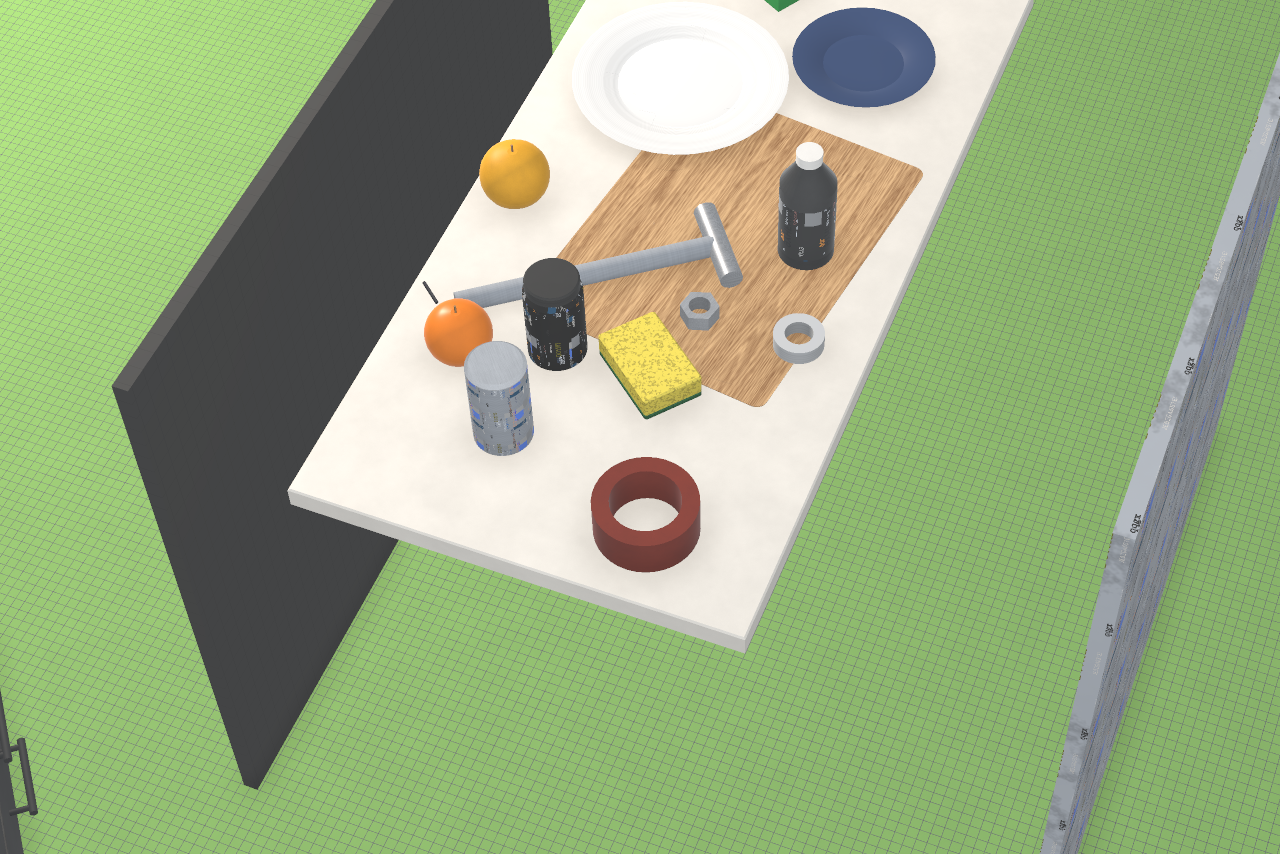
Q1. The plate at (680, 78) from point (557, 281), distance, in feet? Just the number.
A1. 1.5

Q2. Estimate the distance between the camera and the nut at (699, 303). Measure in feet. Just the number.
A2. 8.7

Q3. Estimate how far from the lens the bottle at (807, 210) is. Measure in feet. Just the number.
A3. 8.5

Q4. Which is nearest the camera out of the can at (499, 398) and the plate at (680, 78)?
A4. can

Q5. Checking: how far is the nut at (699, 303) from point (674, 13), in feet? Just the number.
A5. 1.5

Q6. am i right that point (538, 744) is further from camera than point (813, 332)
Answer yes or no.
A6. yes

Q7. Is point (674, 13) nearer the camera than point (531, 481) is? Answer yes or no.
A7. no

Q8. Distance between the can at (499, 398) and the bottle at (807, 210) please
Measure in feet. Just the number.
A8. 1.4

